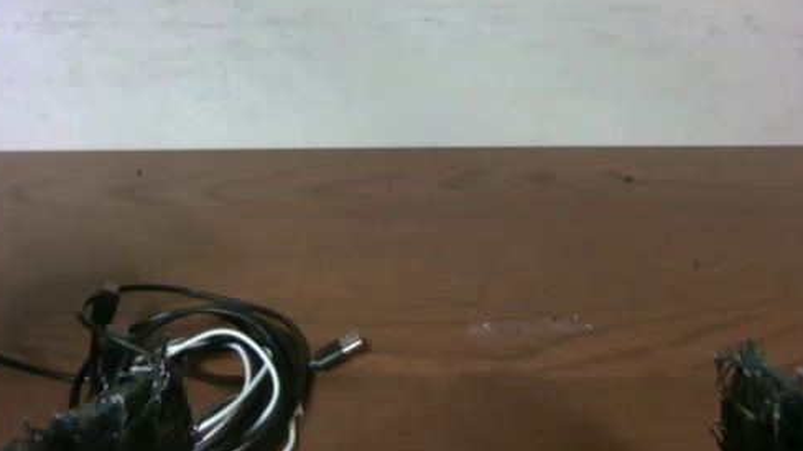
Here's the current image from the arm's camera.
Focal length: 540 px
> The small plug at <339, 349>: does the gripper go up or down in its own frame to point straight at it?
Down.
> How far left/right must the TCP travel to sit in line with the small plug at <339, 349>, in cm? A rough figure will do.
7cm left.
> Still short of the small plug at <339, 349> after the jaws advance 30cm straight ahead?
No.
